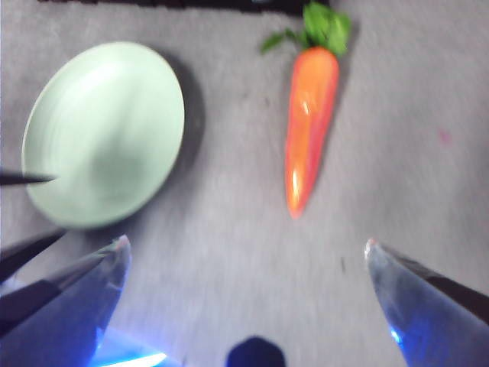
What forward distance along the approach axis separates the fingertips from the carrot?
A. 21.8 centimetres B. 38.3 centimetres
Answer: A
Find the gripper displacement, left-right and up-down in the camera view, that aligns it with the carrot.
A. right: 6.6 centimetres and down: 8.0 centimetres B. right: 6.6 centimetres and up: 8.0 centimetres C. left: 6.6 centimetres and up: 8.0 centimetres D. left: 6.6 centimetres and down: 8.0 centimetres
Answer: B
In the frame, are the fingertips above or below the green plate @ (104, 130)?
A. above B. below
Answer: B
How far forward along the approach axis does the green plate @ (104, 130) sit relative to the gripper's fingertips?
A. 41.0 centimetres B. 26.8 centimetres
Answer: B
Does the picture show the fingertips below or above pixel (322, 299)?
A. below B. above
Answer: B
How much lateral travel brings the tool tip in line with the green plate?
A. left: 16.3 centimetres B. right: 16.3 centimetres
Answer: A
